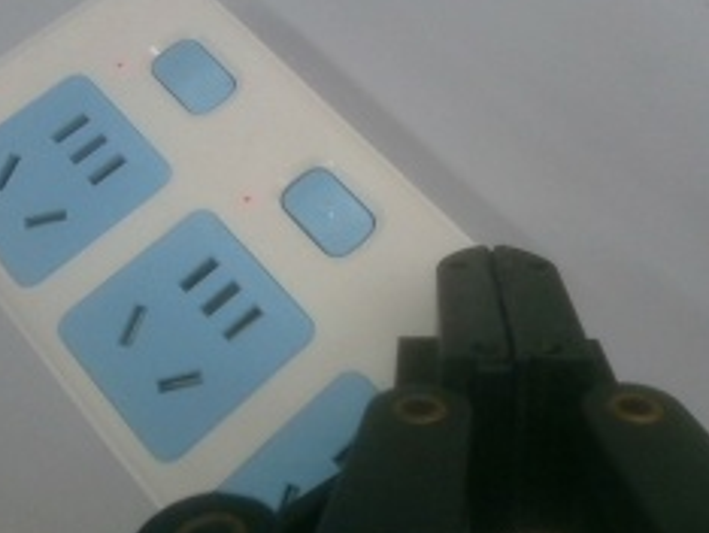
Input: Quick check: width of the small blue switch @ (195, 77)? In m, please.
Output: 0.012 m
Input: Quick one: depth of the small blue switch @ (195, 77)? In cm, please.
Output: 13.5 cm
